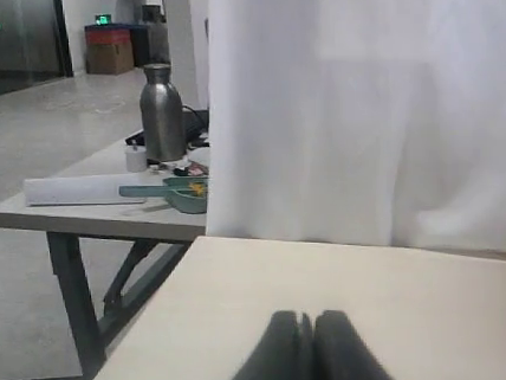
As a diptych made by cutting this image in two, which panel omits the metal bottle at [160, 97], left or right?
right

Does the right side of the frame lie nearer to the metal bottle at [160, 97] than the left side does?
no

